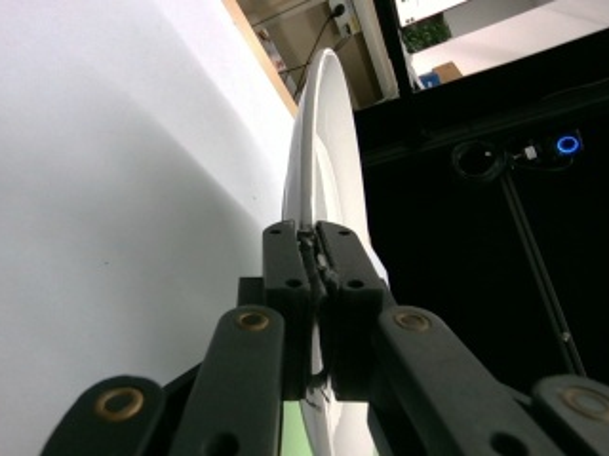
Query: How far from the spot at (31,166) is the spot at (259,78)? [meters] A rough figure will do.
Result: 0.30 m or so.
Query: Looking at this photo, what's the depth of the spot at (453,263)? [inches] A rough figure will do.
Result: About 35 in from the camera.
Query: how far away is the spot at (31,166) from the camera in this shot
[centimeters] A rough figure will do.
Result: 13 cm or so.
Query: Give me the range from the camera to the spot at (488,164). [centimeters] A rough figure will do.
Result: About 87 cm from the camera.
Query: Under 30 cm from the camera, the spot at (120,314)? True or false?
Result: True.
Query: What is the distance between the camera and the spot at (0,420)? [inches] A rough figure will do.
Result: That's 4 in.
